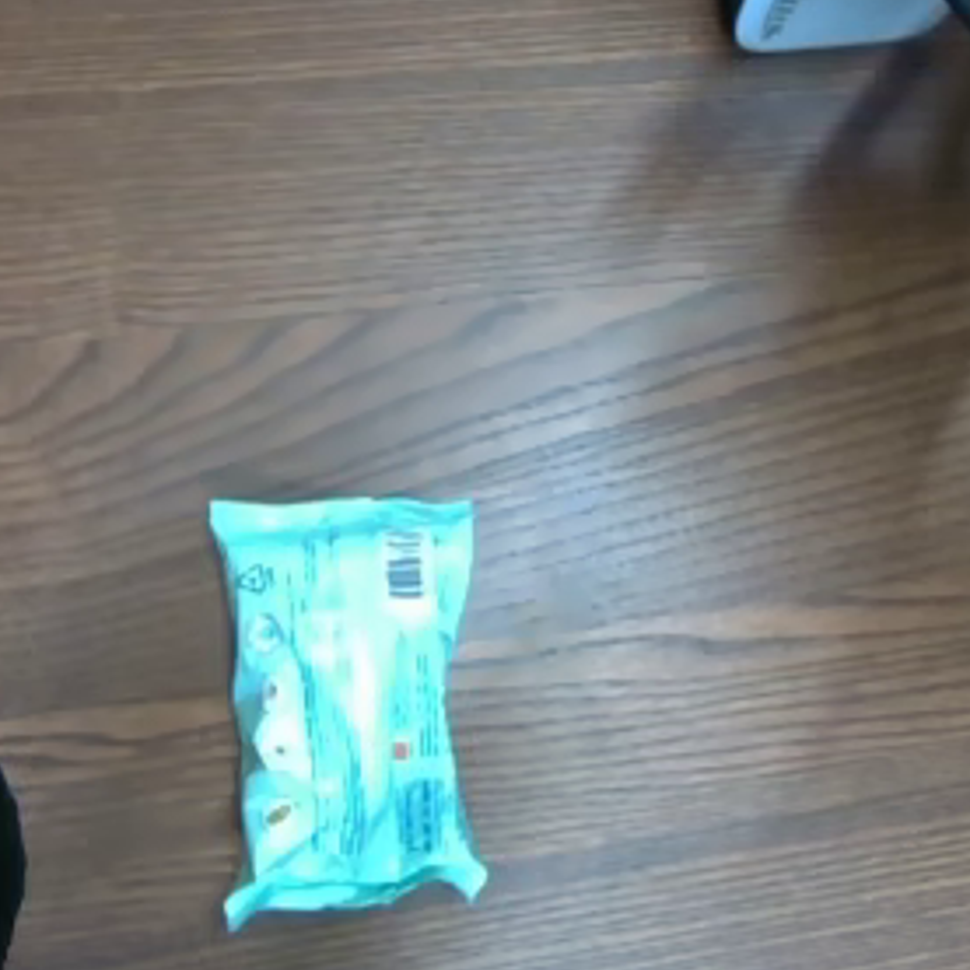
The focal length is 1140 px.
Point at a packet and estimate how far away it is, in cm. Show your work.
Pixel: (348, 565)
Opposite edges: (341, 501), (355, 903)
Span in pixels = √((355 - 341)² + (903 - 501)²) = 402 px
True span ≈ 12.7 cm
Distance = focal length × true span / span in pixels = 1140 × 12.7 / 402 = 36.0 cm
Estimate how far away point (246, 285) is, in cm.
39.7
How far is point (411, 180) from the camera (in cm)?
41.4
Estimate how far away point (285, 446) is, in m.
0.389
